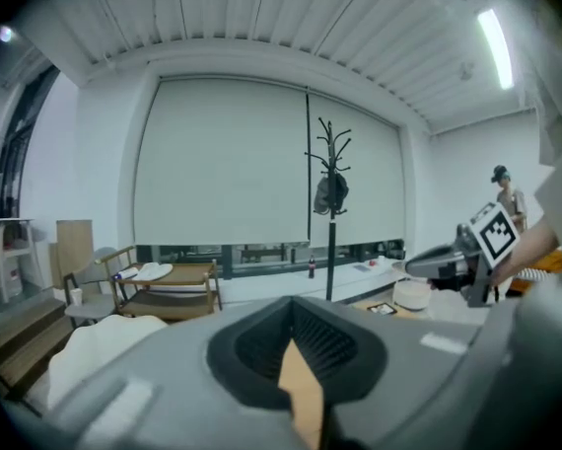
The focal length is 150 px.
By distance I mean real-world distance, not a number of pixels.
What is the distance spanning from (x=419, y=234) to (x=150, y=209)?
3365 mm

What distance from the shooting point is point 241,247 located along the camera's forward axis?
62.24 inches

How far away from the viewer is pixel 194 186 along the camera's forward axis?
3.870ft

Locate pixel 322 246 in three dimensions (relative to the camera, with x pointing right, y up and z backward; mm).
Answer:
(449, -229, -1552)

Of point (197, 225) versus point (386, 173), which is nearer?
point (197, 225)

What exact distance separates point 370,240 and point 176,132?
8.048 feet

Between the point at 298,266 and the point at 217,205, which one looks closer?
the point at 217,205

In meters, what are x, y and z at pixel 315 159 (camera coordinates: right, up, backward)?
(0.354, 0.688, -1.455)

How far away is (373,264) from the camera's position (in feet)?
5.412

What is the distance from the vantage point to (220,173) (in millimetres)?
1229

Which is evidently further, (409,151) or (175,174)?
(409,151)

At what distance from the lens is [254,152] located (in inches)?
50.85

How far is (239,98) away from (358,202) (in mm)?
1748

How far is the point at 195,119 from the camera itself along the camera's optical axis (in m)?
1.115

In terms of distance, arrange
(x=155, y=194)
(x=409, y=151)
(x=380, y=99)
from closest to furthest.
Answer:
(x=155, y=194), (x=380, y=99), (x=409, y=151)

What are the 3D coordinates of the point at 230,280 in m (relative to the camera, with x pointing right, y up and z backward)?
(-0.484, -0.531, -1.334)

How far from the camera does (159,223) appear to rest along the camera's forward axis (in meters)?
1.116

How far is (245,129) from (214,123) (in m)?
0.307

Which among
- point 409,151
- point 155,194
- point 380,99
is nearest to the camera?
point 155,194

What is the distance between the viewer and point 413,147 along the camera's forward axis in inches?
65.80

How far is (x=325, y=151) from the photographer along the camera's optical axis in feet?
4.856

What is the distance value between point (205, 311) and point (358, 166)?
2.032 meters

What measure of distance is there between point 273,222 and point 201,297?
864 mm
